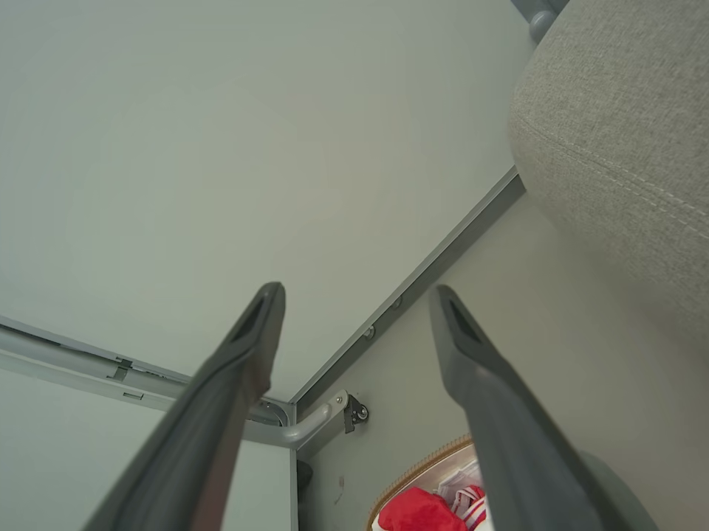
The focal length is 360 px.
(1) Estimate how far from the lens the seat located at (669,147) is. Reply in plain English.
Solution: It's roughly 0.187 m from the lens.
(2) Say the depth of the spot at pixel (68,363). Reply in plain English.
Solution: About 0.693 m from the camera.
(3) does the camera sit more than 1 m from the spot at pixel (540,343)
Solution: no
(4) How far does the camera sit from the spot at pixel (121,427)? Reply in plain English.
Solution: It's roughly 0.639 m from the lens.
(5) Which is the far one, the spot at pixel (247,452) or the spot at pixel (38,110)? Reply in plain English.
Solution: It would be the spot at pixel (247,452).
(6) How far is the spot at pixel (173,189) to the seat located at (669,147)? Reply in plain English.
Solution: That's roughly 0.610 m.
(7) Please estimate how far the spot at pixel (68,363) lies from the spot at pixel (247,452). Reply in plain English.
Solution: Roughly 0.406 m.
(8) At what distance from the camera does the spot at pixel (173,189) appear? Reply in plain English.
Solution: 0.581 m.
